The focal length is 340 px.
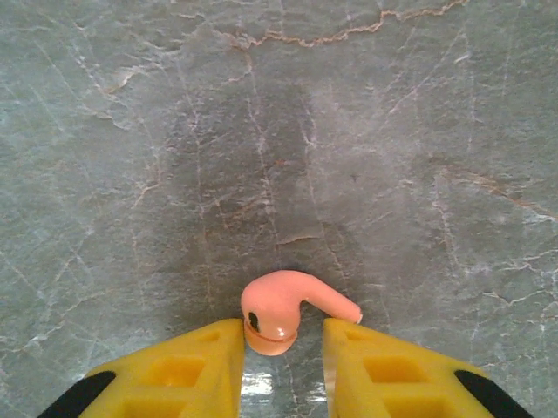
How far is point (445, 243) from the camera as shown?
0.10 m

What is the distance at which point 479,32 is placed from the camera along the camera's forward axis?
0.08m

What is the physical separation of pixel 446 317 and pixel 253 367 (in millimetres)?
58

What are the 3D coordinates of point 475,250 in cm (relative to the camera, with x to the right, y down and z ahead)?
(5.5, 1.3, 9.6)

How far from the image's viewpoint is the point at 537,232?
96 mm

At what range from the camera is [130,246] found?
87 mm

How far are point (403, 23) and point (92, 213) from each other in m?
0.09

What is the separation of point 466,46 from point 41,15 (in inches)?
3.94

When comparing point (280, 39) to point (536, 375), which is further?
point (536, 375)

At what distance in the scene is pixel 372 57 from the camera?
83 mm

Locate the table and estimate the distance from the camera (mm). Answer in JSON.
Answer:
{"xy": [132, 131], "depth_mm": 81}

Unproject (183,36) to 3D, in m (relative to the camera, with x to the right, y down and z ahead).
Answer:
(-0.023, -0.039, 0.078)

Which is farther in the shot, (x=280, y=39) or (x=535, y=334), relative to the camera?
(x=535, y=334)

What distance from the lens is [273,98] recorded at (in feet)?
0.27

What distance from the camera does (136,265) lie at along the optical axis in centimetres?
8.8

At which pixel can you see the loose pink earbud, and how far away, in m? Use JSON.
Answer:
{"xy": [272, 314], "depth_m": 0.086}

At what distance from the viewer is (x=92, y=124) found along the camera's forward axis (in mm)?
80
